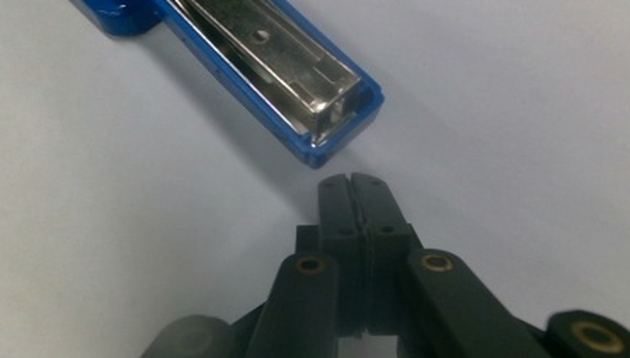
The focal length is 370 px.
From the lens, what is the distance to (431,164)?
0.119 metres

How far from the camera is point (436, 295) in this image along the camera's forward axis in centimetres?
6.1

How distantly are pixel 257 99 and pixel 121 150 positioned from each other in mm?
56

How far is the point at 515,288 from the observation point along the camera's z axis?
10.9cm

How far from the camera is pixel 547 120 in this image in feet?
0.410

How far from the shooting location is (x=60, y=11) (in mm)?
129

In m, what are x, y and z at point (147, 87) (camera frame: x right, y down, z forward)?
(-0.055, -0.030, 0.122)

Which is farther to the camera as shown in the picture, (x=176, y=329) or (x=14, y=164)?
(x=14, y=164)

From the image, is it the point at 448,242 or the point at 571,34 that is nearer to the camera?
the point at 448,242

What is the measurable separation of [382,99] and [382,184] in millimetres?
21

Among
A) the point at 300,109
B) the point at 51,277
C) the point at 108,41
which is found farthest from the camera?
the point at 108,41

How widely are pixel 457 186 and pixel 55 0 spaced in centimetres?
15.2

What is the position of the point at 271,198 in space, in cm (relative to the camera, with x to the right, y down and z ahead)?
(-1.3, 0.6, 11.3)

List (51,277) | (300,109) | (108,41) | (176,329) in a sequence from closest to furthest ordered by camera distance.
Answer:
(176,329) → (300,109) → (51,277) → (108,41)

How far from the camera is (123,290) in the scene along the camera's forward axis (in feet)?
0.343

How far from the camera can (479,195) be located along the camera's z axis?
0.116 metres

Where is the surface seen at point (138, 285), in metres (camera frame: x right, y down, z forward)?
(-0.050, 0.030, 0.105)

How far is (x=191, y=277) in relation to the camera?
10.6 cm

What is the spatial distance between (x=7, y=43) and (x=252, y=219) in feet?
0.340

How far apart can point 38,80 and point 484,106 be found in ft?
0.488

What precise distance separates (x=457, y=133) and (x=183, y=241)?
3.66 inches

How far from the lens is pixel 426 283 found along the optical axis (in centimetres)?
6.4

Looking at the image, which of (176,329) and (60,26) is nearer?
(176,329)
